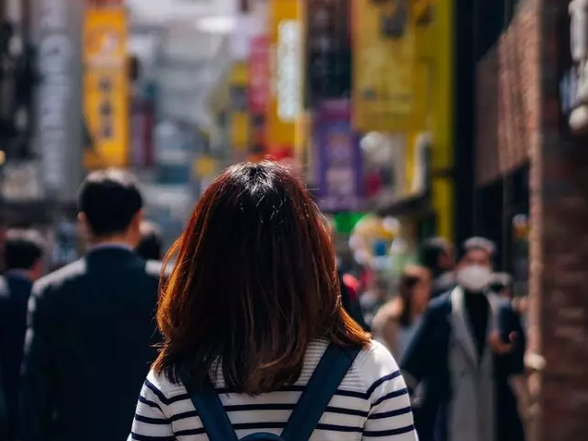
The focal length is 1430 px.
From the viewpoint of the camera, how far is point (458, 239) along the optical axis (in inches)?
864

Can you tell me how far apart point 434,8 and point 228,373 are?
815 inches

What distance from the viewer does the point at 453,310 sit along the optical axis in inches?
312

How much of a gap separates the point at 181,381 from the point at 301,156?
47827mm

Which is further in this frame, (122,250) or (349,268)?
(349,268)

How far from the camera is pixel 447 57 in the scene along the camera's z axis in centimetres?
2239

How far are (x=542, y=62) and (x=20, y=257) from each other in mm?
6616

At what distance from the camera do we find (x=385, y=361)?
3.10 meters

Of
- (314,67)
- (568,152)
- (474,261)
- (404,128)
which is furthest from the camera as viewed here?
(314,67)

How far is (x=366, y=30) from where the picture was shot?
2506 centimetres

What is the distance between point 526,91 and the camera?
15334mm

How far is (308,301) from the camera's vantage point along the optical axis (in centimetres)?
302

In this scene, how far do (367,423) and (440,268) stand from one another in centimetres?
817

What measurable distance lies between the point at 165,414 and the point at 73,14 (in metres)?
34.7

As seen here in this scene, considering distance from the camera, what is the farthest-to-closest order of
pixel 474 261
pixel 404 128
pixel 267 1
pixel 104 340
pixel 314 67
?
1. pixel 267 1
2. pixel 314 67
3. pixel 404 128
4. pixel 474 261
5. pixel 104 340

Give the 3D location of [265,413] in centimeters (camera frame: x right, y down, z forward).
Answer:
(-6, 41, 300)

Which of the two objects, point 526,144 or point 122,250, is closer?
point 122,250

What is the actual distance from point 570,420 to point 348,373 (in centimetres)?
1064

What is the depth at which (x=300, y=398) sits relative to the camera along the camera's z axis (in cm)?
297

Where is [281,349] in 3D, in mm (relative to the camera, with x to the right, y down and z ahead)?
(-26, 269, 2972)

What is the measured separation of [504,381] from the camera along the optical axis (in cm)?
851

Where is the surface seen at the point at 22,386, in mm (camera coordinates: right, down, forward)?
(-988, 606, 5189)

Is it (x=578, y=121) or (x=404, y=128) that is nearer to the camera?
(x=578, y=121)
